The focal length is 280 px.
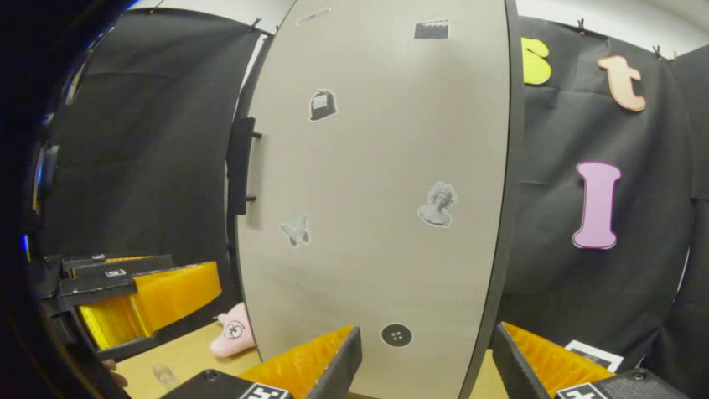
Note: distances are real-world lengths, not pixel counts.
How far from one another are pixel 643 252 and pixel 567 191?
40.0cm

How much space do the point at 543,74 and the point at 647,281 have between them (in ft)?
3.15

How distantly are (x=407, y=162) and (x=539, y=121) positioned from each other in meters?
0.81

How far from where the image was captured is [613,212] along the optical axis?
57.2 cm

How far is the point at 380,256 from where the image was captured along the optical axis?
23.1cm

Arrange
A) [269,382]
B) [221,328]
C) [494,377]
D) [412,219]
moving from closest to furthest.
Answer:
1. [269,382]
2. [412,219]
3. [494,377]
4. [221,328]

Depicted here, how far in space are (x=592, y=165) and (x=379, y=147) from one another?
0.84 m

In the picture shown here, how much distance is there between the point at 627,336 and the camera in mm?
472

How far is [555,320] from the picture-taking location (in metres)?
0.66

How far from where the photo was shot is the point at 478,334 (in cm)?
19.6

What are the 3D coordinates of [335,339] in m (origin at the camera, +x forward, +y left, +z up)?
(0.129, 0.015, -0.085)

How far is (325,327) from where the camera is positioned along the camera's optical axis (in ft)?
0.86

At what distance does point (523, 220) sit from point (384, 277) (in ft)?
2.42

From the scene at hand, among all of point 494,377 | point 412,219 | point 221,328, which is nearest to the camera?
point 412,219

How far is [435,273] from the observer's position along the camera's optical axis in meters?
0.21

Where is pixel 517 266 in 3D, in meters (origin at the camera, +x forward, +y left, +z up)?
(0.750, -0.540, -0.254)

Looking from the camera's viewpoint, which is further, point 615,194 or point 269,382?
point 615,194

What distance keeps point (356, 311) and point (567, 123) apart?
3.039 ft

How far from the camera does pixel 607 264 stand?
0.57 meters

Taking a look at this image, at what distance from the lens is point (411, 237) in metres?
0.22

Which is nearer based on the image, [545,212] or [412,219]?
[412,219]

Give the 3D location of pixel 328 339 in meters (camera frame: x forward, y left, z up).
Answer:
(0.127, 0.018, -0.083)

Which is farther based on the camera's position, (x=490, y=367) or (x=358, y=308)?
(x=490, y=367)
